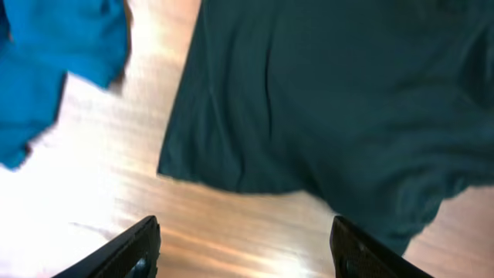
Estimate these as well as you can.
1. Which way in the image, up or down, should the robot move the bright blue cloth garment seen at (67, 32) to put it at the black cloth seen at (333, 101)?
Options: up | down
down
2. Consider the bright blue cloth garment seen at (67, 32). Is the black cloth seen at (333, 101) to its right or its left in the image?
Options: left | right
right
3. Would the fingertips stop short of being level with the bright blue cloth garment seen at (67, 32) if the gripper moved 300 mm the way it points?
Options: No | Yes
No
4. Would 500 mm of travel straight ahead put the fingertips further forward than the black cloth seen at (333, 101)?
Options: No | Yes
Yes
